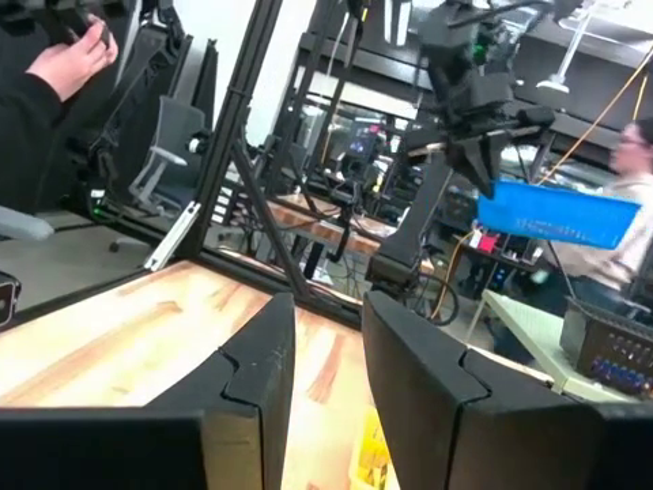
Prompt: is the spot at pixel (393, 429) closer than 5.9 cm to the camera
(Y/N)
Response: N

Prompt: Compute the norm of the vector from the spot at pixel (252, 296) to the spot at pixel (65, 377).
Response: 39.8 cm

Prompt: Let me know whether the spot at pixel (333, 338) is farther from the camera than 46 cm. (Y/N)
Response: Y

Prompt: Estimate depth: the spot at pixel (476, 395).
Response: 6.3 cm

Prompt: the depth at the spot at pixel (316, 349)?
Response: 63.3 cm

Prompt: How far away does the spot at pixel (252, 296) sit from the point where this was shot?
Response: 76.1 cm

Prompt: What's the camera's distance to the spot at pixel (505, 311)?
Response: 62.1 cm

Prompt: Is the spot at pixel (65, 377) more than 30 cm from where the picture was taken? (Y/N)
Response: Y

